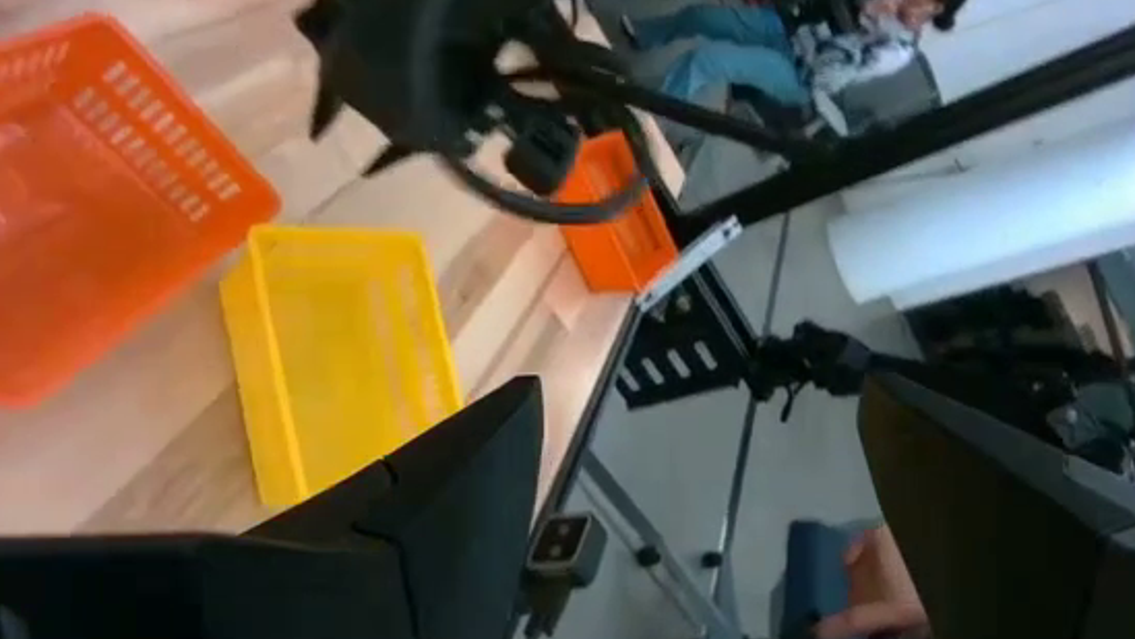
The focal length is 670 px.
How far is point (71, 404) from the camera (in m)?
0.300
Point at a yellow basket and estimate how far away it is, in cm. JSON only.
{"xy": [327, 292], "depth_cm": 42.0}
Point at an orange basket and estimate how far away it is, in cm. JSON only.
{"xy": [120, 195], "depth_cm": 34.1}
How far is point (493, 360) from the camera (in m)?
0.536
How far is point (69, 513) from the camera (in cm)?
28.9
